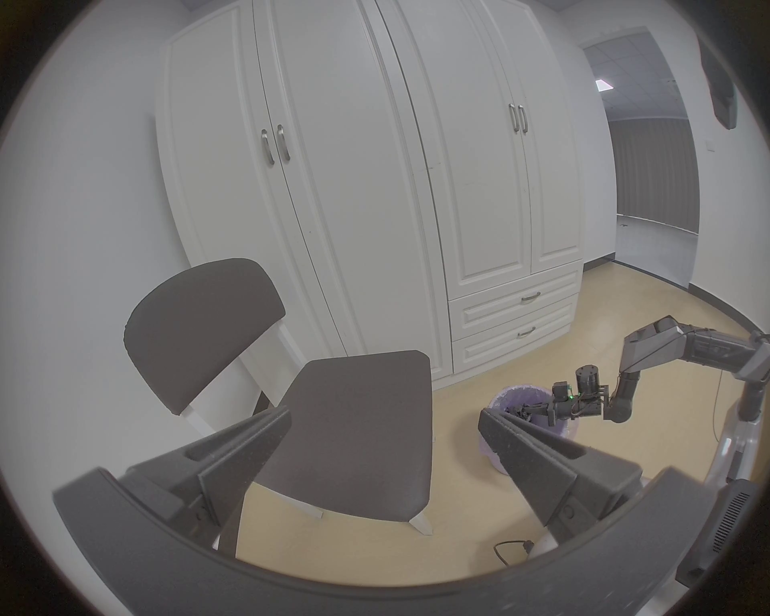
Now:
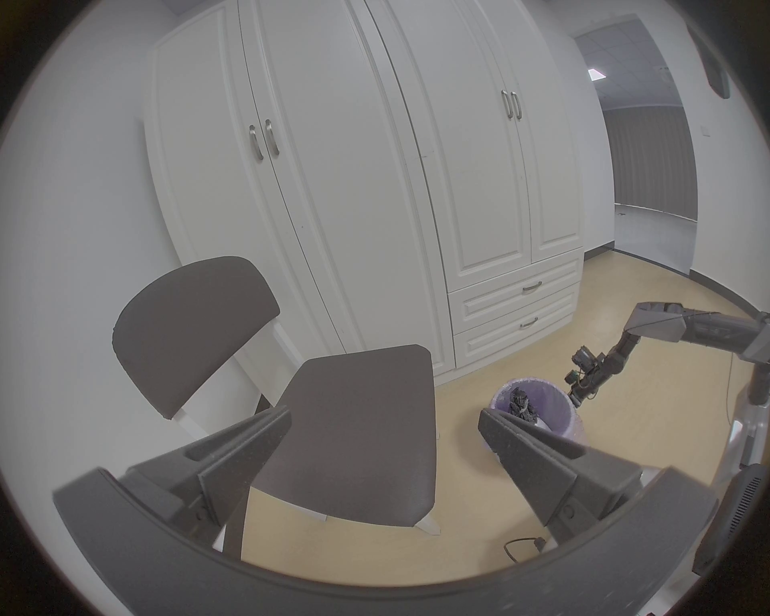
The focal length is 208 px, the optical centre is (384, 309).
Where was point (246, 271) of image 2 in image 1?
[254, 273]
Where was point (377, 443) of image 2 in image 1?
[377, 443]
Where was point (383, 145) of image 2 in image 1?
[392, 156]
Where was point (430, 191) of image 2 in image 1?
[436, 201]
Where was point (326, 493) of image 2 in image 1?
[327, 489]
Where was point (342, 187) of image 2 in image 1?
[350, 195]
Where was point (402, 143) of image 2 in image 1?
[410, 154]
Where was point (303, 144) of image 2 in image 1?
[314, 151]
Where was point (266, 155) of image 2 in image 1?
[277, 160]
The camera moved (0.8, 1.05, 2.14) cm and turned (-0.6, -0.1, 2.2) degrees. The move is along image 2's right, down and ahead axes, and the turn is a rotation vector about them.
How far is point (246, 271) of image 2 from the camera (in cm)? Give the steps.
Same point in image 1: (254, 273)
Lens distortion: too large to triangulate
Depth ≈ 45.3 cm
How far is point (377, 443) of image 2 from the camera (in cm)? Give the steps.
Same point in image 1: (377, 443)
Lens distortion: too large to triangulate
Depth ≈ 30.8 cm
